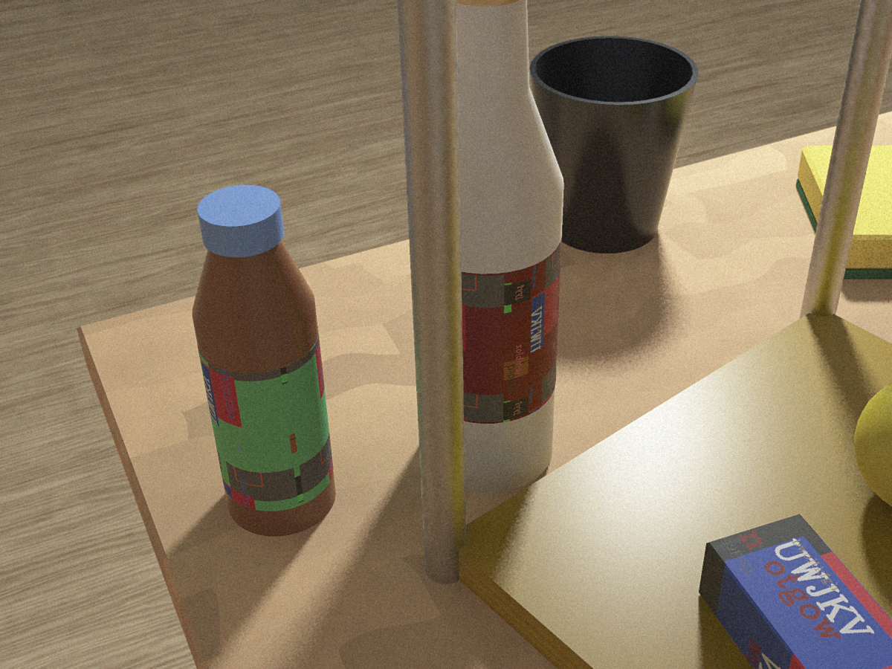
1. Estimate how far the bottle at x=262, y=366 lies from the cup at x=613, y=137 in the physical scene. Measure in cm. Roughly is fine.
They're about 26 cm apart.
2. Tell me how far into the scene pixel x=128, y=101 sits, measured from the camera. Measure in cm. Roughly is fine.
Around 229 cm.
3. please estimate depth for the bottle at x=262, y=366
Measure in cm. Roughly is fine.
Looks like 44 cm.
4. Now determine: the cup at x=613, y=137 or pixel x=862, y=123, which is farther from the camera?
Looks like the cup at x=613, y=137.
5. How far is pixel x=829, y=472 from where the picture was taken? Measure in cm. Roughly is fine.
Approximately 49 cm.
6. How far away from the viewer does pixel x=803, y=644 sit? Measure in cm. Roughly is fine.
Estimated at 39 cm.
